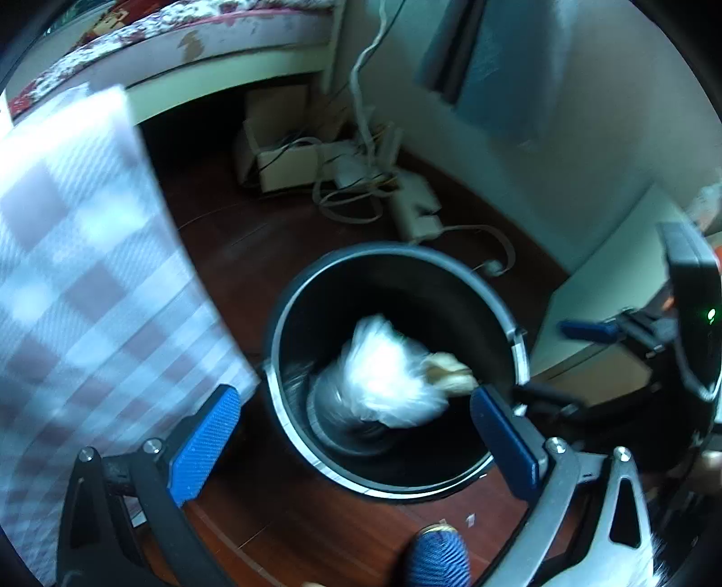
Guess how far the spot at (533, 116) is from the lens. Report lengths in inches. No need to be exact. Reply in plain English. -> 12 inches.
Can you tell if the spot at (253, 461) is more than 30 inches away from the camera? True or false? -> false
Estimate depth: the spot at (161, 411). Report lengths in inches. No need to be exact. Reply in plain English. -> Its depth is about 4 inches.
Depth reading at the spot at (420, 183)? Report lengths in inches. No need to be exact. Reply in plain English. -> 28 inches or so.
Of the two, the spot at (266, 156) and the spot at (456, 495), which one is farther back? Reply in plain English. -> The spot at (266, 156) is the more distant one.
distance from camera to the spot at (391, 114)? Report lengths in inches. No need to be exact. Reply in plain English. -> It's 26 inches away.
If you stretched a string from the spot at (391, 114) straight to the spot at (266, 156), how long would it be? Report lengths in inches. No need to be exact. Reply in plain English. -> They're about 16 inches apart.
